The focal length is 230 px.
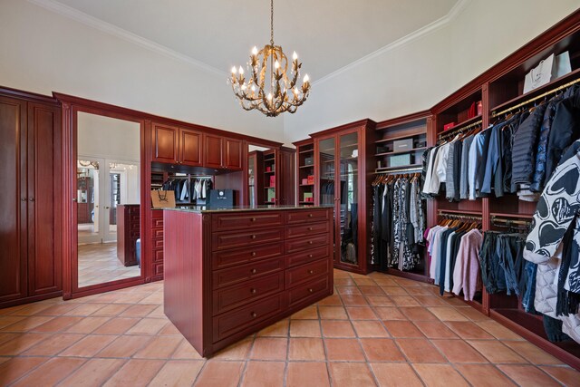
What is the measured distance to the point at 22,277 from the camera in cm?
241

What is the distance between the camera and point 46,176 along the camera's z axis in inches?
99.9

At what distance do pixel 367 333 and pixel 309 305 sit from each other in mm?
650

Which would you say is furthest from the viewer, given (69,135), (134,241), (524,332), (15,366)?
(134,241)

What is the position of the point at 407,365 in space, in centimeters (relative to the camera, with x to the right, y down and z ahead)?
(77, 112, 151)

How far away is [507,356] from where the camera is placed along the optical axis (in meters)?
1.59

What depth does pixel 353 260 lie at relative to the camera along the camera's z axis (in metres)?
3.56

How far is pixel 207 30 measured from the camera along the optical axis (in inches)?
126

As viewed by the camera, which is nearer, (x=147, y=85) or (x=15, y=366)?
(x=15, y=366)

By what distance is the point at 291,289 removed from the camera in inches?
85.2

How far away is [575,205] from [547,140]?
54cm

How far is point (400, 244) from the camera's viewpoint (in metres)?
3.15

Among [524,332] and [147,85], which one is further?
[147,85]

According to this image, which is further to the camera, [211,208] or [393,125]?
[393,125]

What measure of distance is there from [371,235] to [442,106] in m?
1.88

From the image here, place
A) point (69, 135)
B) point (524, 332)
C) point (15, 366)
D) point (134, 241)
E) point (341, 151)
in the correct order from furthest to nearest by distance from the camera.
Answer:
point (341, 151), point (134, 241), point (69, 135), point (524, 332), point (15, 366)

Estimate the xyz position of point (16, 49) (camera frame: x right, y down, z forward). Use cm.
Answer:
(-297, -157, 251)

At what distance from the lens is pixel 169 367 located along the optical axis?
1.48m

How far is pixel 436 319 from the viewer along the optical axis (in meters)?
2.10

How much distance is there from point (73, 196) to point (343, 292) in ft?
10.6

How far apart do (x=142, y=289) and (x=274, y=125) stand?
378 cm

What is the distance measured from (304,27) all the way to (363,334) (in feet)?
11.9

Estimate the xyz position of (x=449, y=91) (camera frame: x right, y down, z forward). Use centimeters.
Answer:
(208, -133, 302)
